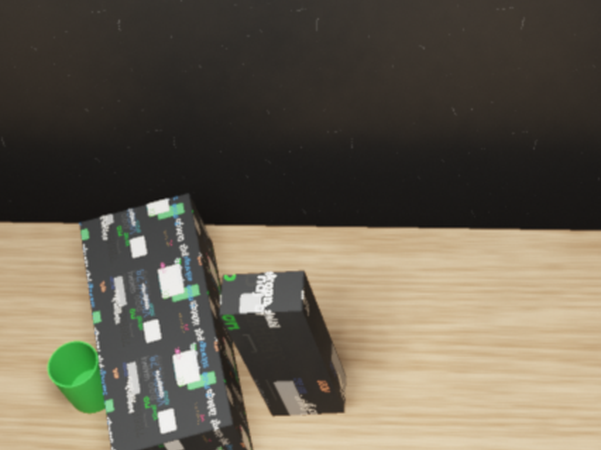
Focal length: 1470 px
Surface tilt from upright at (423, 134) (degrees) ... 0 deg
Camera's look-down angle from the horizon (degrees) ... 56 deg
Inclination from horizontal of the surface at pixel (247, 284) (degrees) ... 0 deg
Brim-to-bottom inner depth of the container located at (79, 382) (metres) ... 0.052 m
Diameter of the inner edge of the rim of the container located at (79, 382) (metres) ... 0.041 m
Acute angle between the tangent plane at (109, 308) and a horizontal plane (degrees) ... 0 deg
